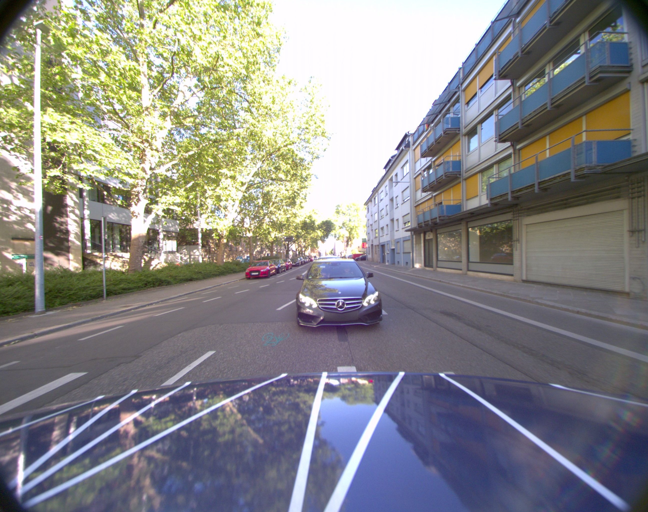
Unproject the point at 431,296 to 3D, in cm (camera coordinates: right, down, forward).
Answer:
(428, 153, 921)

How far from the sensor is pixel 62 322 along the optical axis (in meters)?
6.49

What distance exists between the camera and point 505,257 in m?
18.1

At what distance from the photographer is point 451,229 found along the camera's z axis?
16092mm

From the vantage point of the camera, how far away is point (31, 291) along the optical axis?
7.37 meters

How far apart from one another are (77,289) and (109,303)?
1.08 metres

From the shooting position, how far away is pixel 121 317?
7.36 metres

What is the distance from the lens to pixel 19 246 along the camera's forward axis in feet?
40.6

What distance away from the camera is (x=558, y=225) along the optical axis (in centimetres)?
863

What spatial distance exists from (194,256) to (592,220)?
157 ft

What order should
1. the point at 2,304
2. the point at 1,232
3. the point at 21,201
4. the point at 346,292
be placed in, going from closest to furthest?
the point at 346,292
the point at 2,304
the point at 1,232
the point at 21,201

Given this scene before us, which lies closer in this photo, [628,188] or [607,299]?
[628,188]

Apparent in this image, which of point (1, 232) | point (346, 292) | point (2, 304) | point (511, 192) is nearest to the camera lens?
point (346, 292)

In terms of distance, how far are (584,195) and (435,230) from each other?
1054 cm

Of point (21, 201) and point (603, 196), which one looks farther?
point (21, 201)

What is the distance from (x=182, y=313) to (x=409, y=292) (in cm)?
875

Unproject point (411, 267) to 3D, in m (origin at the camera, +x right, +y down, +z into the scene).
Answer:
(8.55, 0.88, 22.59)

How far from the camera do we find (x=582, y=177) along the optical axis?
642 cm

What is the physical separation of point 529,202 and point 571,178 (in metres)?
2.81

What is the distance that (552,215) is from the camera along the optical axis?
28.8ft

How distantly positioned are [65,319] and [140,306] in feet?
6.26

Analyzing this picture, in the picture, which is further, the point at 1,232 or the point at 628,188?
the point at 1,232

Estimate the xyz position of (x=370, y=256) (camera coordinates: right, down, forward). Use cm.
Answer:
(929, -38, 4694)
